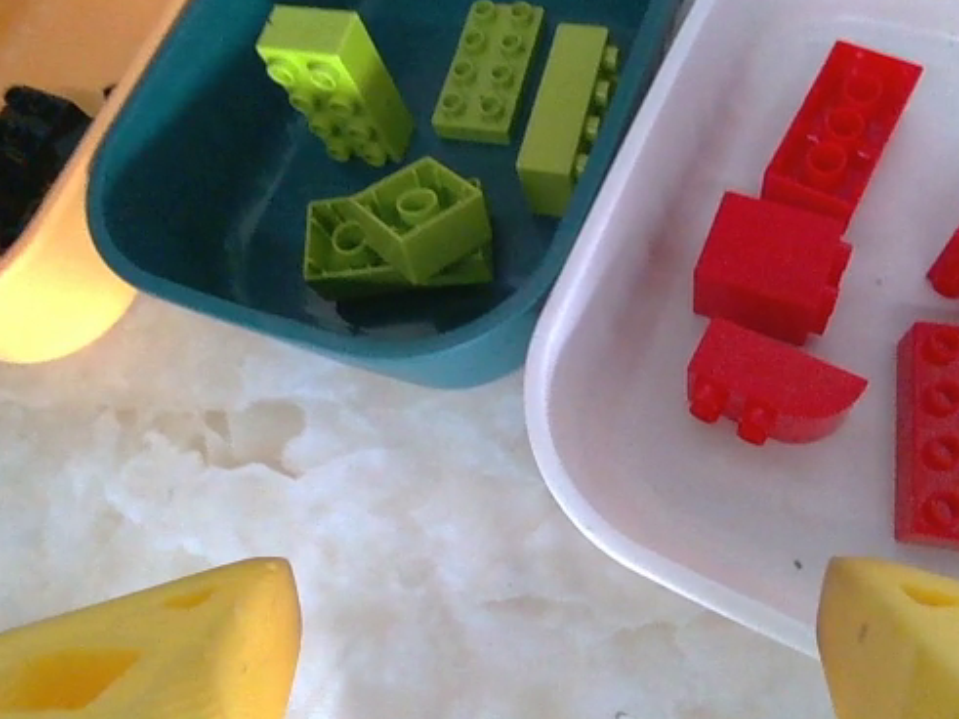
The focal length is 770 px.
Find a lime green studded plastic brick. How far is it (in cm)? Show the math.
Pixel: (483, 88)
Endpoints: (454, 61), (524, 81)
Apparent size = sqrt((524 - 454)**2 + (81 - 61)**2) = 73 px
True size ~ 2.9 cm
Depth = focal length * true size / apparent size = 770 * 2.9 / 73 = 30.6 cm
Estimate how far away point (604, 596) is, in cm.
23.5
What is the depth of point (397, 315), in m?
0.28
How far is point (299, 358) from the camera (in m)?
0.28
